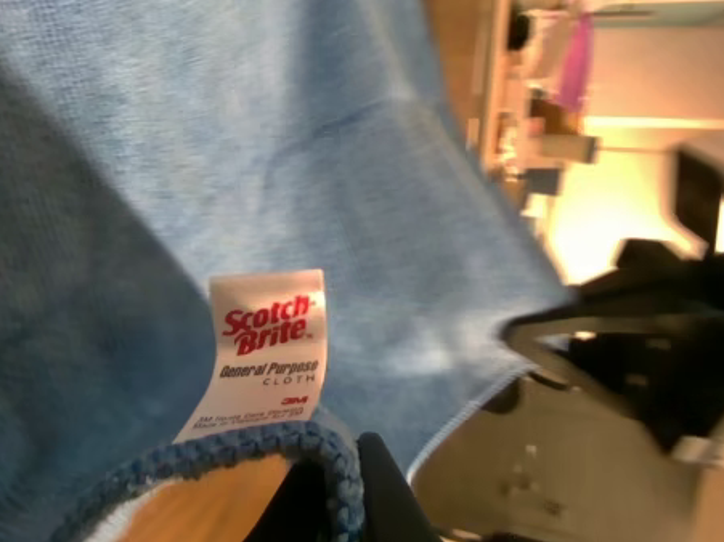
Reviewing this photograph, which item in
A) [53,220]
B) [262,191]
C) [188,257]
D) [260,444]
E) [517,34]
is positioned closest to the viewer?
[260,444]

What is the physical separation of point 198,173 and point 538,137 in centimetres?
179.6

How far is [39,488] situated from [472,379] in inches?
7.04

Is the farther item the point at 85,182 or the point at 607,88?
the point at 607,88

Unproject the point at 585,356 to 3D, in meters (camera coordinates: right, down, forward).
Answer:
(0.106, 0.041, 0.253)

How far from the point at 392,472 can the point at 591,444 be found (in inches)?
144.44

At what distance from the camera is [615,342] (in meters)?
0.25

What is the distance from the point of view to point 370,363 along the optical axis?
231 mm

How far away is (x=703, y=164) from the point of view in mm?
220

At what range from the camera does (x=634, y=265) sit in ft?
0.83

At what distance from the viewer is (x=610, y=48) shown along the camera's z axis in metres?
3.07

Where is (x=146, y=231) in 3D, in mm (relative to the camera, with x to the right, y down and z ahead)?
(-63, -11, 149)

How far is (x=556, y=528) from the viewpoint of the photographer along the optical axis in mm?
3232

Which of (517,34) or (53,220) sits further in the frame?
(517,34)

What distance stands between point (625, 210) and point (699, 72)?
2.773 feet

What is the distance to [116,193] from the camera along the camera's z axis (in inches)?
5.31

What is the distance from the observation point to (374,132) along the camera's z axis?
8.44 inches

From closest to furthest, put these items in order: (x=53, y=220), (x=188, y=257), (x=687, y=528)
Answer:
(x=53, y=220) → (x=188, y=257) → (x=687, y=528)

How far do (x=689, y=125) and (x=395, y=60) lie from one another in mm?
3583

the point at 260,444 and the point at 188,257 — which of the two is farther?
the point at 188,257

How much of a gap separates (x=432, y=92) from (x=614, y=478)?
358.9 centimetres

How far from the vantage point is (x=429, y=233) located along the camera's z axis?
0.727ft

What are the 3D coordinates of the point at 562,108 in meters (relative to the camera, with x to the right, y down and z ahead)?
(0.695, -0.566, 1.837)
